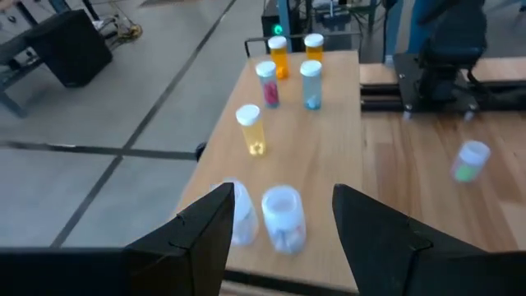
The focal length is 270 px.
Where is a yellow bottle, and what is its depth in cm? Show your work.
Pixel: (249, 112)
Edge pixels: (242, 131), (262, 128)
Size in the image = sqrt((262 - 242)**2 + (131 - 128)**2) = 20 px
Real size ~ 2.2 cm
Distance from the camera = focal length * real size / size in the image = 270 * 2.2 / 20 = 29.7 cm
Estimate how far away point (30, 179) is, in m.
1.85
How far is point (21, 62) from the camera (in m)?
2.68
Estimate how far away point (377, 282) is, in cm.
7.4
